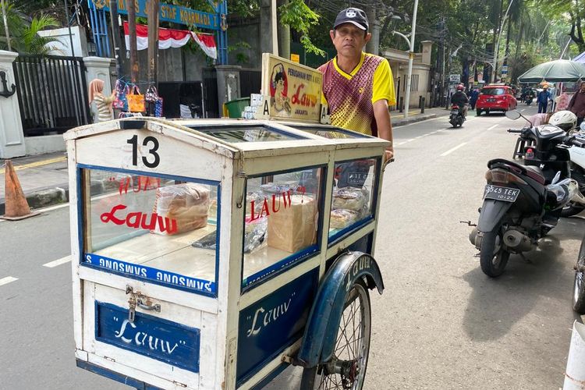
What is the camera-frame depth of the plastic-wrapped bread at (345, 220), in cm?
234.4
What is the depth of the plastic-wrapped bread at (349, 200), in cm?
243.6
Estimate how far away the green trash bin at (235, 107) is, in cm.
611.7
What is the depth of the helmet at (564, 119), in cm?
594.9
